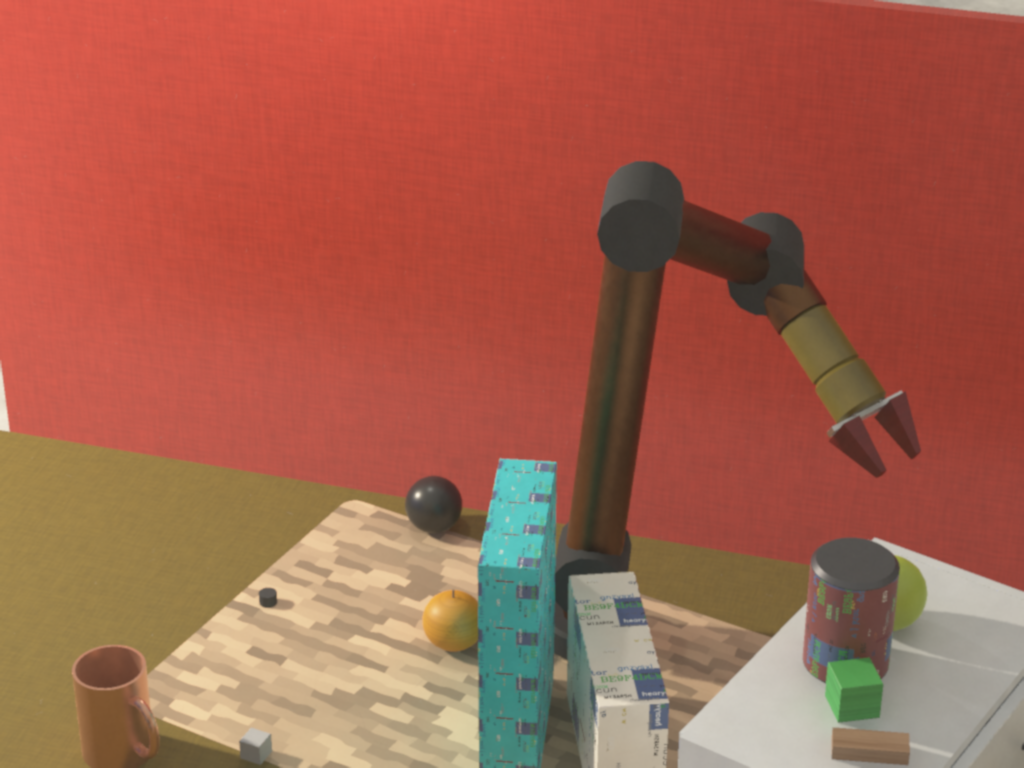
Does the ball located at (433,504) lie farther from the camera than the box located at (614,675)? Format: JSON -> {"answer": true}
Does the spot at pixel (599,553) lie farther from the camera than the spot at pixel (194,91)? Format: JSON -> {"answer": false}
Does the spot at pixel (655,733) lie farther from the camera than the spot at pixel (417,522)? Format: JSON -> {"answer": false}
